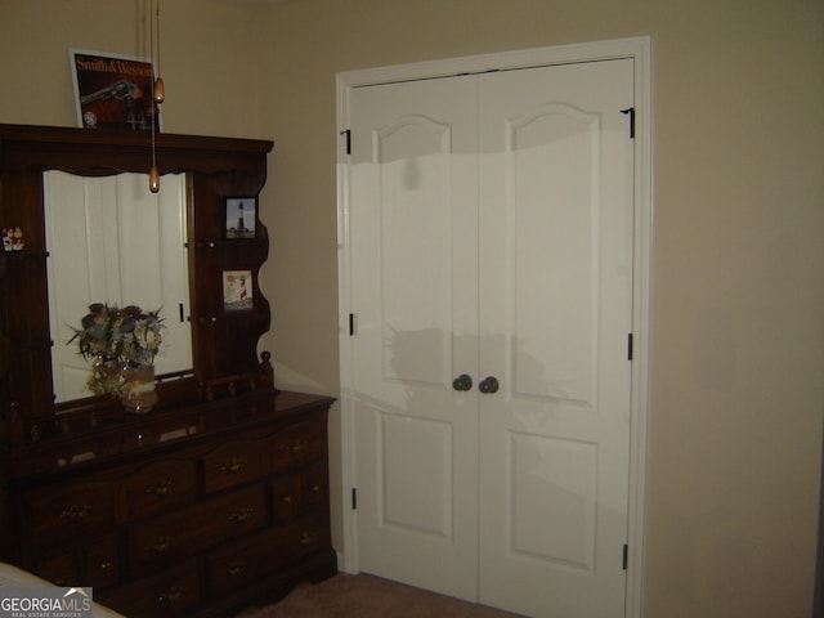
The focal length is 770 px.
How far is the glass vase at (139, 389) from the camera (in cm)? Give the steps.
Opposite edges: (139, 366), (139, 413)
Physical size ≈ 17.4 cm
Size in the image = 413 - 366 = 47 px
Depth = focal length · physical size / size in the image = 770 · 17.4 / 47 = 285.1 cm
